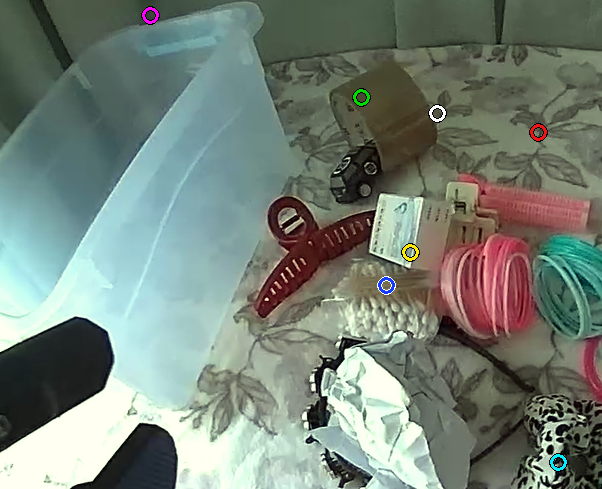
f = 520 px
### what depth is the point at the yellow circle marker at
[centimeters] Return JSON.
{"value_cm": 31.7}

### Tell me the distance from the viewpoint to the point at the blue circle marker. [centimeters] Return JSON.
{"value_cm": 33.0}

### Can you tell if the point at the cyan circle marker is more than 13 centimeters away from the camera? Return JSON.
{"value": true}

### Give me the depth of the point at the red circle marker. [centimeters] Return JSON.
{"value_cm": 41.3}

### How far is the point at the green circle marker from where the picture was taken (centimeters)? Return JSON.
{"value_cm": 39.3}

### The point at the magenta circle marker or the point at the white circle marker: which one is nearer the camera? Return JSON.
{"value": "point at the white circle marker"}

